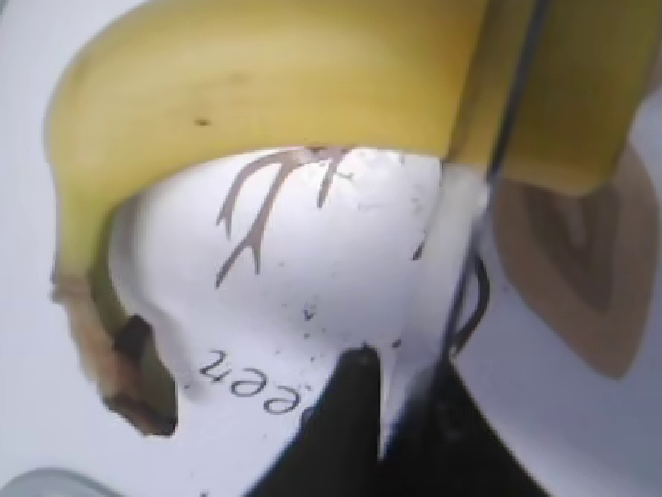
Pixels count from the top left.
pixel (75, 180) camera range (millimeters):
162
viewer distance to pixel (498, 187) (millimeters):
173
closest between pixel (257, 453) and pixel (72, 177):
pixel (72, 177)
